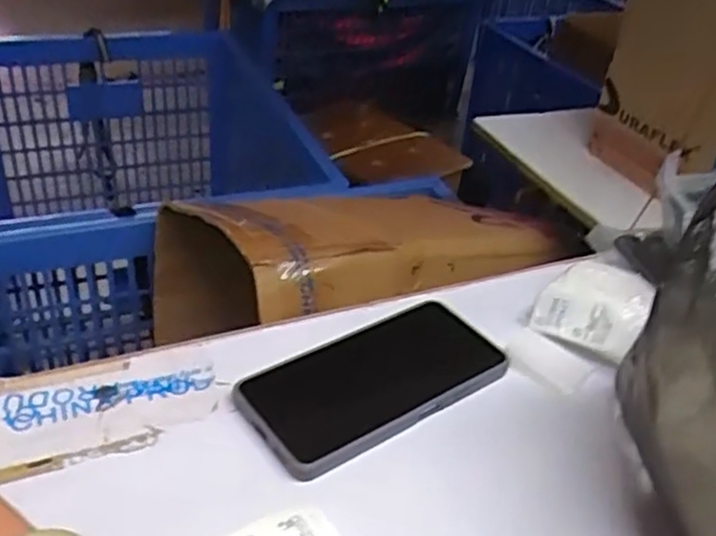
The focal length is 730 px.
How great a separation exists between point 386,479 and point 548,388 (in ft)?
0.435

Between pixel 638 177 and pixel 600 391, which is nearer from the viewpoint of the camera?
pixel 600 391

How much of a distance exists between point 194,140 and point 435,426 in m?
1.482

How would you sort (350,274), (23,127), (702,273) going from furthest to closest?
(23,127)
(350,274)
(702,273)

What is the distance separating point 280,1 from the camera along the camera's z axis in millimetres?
1993

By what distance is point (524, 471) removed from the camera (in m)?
0.407

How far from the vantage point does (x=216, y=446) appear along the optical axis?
40.4 centimetres

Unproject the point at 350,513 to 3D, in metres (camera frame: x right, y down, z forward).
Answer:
(-0.004, 0.126, 0.373)

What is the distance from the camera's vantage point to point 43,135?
5.551ft

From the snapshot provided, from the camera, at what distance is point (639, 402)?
37.4 cm

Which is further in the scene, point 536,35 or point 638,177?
point 536,35

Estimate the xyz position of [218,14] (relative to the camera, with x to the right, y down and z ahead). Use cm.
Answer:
(-39.6, -71.8, 206.2)

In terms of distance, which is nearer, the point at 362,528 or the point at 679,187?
the point at 362,528

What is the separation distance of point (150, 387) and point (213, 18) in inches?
74.02

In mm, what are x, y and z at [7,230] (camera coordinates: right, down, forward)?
(-485, -52, 1005)

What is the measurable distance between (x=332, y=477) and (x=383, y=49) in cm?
175.8

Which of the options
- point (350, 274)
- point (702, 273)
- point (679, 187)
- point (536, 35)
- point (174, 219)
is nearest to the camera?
point (702, 273)

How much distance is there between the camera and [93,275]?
3.568 feet

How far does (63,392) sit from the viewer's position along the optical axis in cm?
42.0

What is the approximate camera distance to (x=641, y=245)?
55.1 centimetres

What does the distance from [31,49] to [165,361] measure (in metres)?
1.384

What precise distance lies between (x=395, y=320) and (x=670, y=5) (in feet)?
1.786

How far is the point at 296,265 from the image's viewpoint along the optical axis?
2.433 ft
